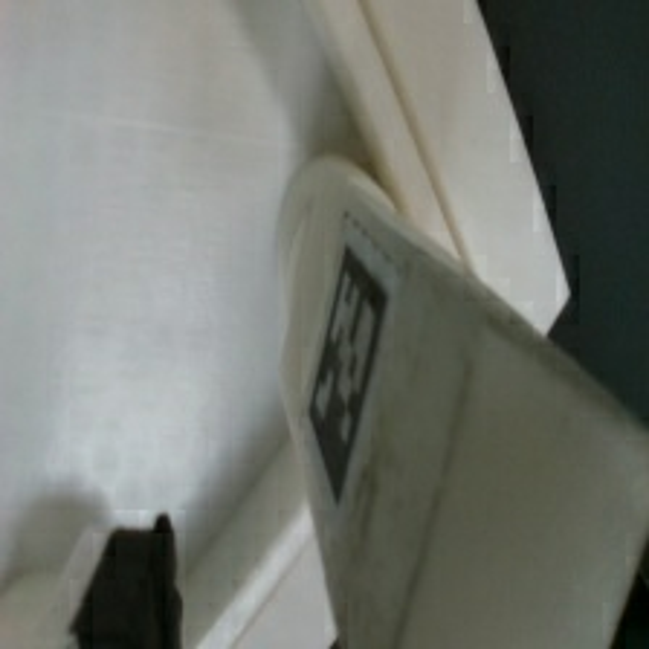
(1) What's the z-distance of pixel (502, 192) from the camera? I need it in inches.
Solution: 4.8 in
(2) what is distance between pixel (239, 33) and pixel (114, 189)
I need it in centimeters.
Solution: 4.3 cm
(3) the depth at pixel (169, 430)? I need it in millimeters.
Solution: 145 mm
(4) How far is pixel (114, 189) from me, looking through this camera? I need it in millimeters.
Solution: 130 mm
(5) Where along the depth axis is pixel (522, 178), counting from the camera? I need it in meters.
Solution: 0.121 m
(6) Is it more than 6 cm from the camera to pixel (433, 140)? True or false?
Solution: true
